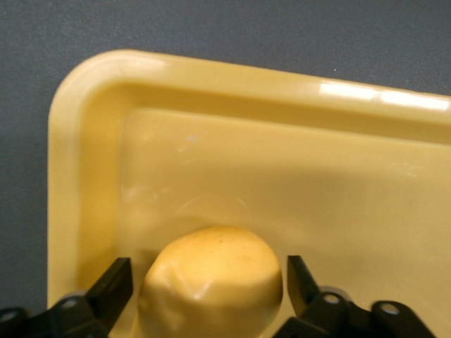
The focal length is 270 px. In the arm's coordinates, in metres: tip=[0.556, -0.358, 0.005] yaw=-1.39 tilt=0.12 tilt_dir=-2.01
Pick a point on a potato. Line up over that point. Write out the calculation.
Potato: at (211, 281)
Spot straight below the gripper: (210, 275)
Gap right in the picture ~ -0.001 m
Gap up in the picture ~ 0.017 m (measured parallel to the ground, though from here the point appears below the landing spot)
Picture right, in the arm's axes = (cos(yaw), sin(yaw)) = (cos(-1.39), sin(-1.39)) = (0.180, -0.984)
Picture up, in the arm's axes = (-sin(yaw), cos(yaw)) = (0.984, 0.180)
Move = gap right * picture right + gap up * picture up = -0.001 * (0.180, -0.984) + 0.017 * (0.984, 0.180) = (0.017, 0.004) m
Goal = tip + move = (0.556, -0.358) + (0.017, 0.004) = (0.573, -0.354) m
Length of the move = sqrt(0.017**2 + 0.004**2) = 0.017 m
Lined up already (within 0.02 m)? 0.017 < 0.02, so yes
